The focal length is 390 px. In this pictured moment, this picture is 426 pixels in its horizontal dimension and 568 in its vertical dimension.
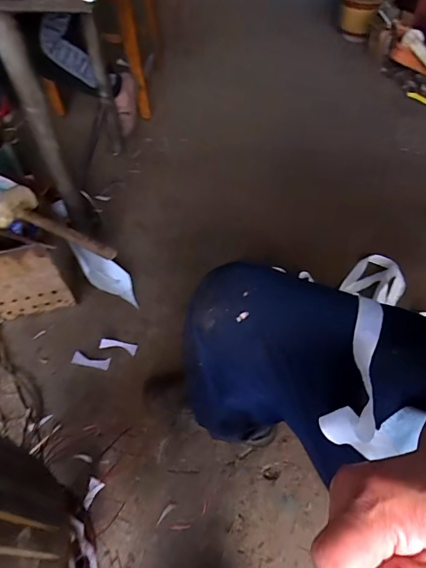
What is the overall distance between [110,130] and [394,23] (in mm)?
1130

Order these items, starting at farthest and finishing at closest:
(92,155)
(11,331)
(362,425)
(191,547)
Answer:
(92,155) > (11,331) > (191,547) > (362,425)

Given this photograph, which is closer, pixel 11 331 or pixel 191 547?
pixel 191 547

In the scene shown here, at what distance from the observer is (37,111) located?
772mm

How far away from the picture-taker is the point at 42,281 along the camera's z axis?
3.044 feet

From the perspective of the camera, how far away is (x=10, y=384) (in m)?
0.896

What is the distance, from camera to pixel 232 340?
40.8cm

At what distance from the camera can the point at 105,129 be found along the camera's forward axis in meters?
1.334

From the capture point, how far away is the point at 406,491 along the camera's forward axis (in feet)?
0.651

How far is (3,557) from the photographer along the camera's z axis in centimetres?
29.4

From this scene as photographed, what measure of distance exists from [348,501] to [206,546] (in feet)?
2.051

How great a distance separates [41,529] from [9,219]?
650 mm

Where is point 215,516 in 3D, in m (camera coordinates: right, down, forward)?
(0.005, 0.424, 0.741)

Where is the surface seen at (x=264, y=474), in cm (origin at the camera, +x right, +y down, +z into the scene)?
(10.0, 36.7, 77.6)

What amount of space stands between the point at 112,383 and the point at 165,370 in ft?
0.408

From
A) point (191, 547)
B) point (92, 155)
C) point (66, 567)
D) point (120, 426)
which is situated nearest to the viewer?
point (66, 567)

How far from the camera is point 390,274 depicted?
100.5 cm

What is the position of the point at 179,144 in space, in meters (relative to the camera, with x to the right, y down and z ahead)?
(-0.120, -0.504, 1.393)

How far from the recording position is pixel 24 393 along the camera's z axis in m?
0.889

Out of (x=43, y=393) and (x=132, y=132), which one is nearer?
(x=43, y=393)

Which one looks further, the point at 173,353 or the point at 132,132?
the point at 132,132

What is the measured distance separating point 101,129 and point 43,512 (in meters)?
1.223

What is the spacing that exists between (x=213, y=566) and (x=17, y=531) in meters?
0.507
